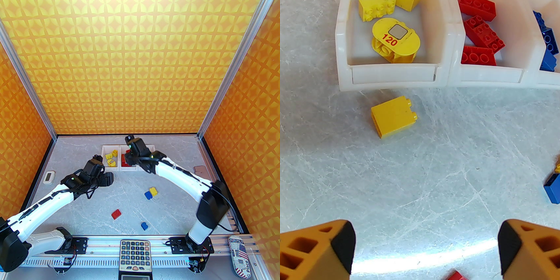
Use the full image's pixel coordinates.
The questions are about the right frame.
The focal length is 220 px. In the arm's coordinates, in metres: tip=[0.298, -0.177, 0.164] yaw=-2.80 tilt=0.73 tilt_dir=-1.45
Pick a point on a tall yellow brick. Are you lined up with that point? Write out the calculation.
Tall yellow brick: at (393, 116)
Where the gripper would land if lowered straight down: (382, 191)
Error right in the picture ≈ 0.009 m
Error up in the picture ≈ 0.081 m
Picture right, in the arm's axes = (cos(yaw), sin(yaw)) = (cos(-2.80), sin(-2.80)) = (-0.942, -0.335)
Picture up, in the arm's axes = (-sin(yaw), cos(yaw)) = (0.335, -0.942)
Move = error right * picture right + error up * picture up = 0.009 * (-0.942, -0.335) + 0.081 * (0.335, -0.942) = (0.019, -0.079) m
New position = tip + move = (0.298, -0.177) + (0.019, -0.079) = (0.317, -0.256) m
Length of the move = sqrt(0.019^2 + (-0.079)^2) = 0.081 m
Lined up (within 0.02 m)? 0.081 >= 0.02, so no
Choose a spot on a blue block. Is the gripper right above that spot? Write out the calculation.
Blue block: at (556, 187)
Where the gripper would land if lowered straight down: (382, 191)
Error right in the picture ≈ 0.252 m
Error up in the picture ≈ -0.014 m
Picture right, in the arm's axes = (cos(yaw), sin(yaw)) = (cos(-2.80), sin(-2.80)) = (-0.942, -0.335)
Picture up, in the arm's axes = (-sin(yaw), cos(yaw)) = (0.335, -0.942)
Move = error right * picture right + error up * picture up = 0.252 * (-0.942, -0.335) + (-0.014) * (0.335, -0.942) = (-0.242, -0.071) m
New position = tip + move = (0.298, -0.177) + (-0.242, -0.071) = (0.056, -0.248) m
Length of the move = sqrt((-0.242)^2 + (-0.071)^2) = 0.252 m
Lined up (within 0.02 m)? 0.252 >= 0.02, so no
